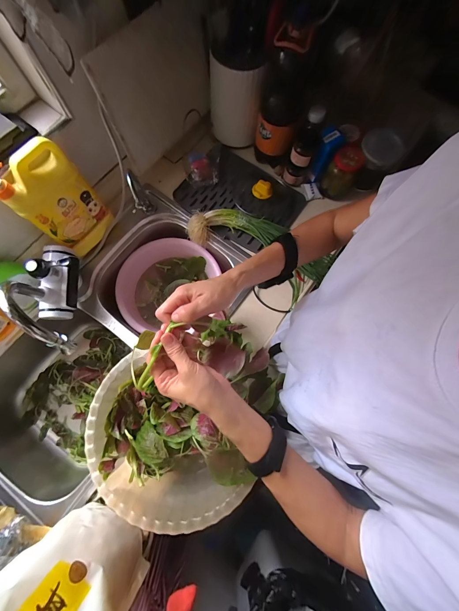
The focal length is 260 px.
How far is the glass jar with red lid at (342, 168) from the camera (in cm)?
66.3
